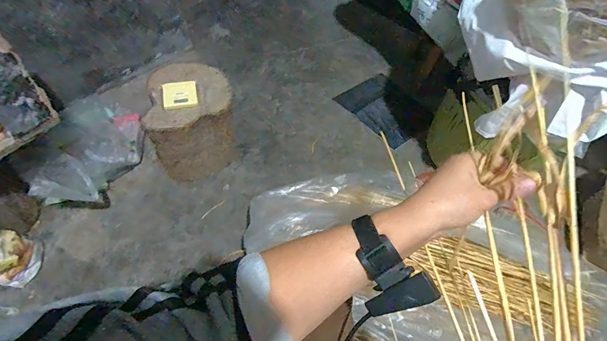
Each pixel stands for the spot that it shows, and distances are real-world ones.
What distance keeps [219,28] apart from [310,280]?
4.282 feet

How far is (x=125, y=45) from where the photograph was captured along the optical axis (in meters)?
1.051

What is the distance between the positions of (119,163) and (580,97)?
1063mm

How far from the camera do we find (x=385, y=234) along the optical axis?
308 mm

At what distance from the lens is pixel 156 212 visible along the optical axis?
2.895 feet

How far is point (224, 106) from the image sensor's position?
773 millimetres

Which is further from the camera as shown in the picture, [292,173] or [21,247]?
[292,173]

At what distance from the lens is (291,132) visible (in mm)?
1072

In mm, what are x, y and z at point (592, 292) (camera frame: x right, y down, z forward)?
(652, 277, 713)

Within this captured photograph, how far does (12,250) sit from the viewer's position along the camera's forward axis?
2.299ft

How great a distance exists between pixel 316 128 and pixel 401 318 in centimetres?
64.9

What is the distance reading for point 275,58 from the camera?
1340 mm

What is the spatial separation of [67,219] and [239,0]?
1.073 m

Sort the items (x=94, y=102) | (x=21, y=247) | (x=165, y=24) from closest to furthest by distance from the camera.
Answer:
(x=21, y=247), (x=94, y=102), (x=165, y=24)

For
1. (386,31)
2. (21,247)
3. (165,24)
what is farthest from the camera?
(386,31)

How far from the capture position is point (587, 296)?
0.724 meters

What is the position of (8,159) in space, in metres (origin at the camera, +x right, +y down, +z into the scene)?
(-0.569, -0.020, 0.609)

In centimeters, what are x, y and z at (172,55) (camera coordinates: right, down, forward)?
(-51.2, -45.1, 123.4)

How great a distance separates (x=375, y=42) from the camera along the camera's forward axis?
1.322 m

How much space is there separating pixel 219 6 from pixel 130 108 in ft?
2.048

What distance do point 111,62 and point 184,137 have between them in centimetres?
53.3

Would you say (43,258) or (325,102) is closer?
(43,258)

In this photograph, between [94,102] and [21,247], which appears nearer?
[21,247]
